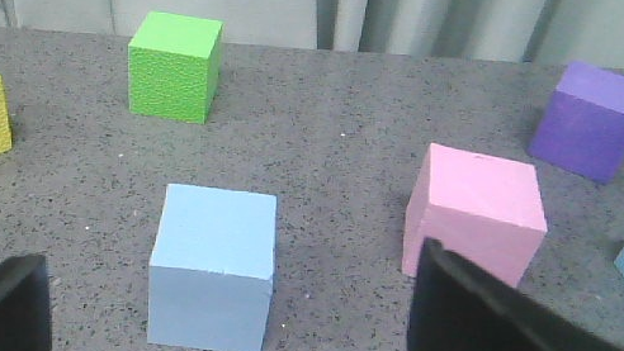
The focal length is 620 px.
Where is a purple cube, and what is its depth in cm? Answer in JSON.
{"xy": [585, 134], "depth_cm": 45.7}
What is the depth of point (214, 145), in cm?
46.9
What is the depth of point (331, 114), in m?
0.52
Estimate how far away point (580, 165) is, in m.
0.47
